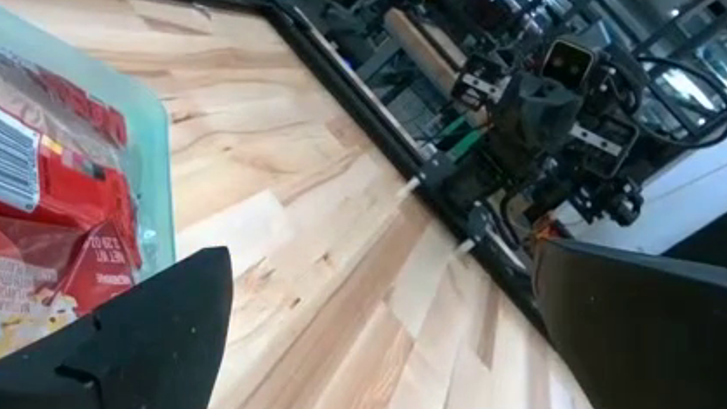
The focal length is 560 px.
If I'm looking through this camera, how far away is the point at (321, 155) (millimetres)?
660 mm, roughly.
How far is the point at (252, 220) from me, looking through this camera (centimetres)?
The camera is 45.0 cm from the point at (252, 220).
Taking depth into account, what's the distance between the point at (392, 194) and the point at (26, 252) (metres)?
It comes to 0.614 m.
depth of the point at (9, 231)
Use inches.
6.3 in, roughly.
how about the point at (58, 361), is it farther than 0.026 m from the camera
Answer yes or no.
Yes.
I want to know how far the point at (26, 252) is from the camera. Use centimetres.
Its depth is about 16.4 cm.
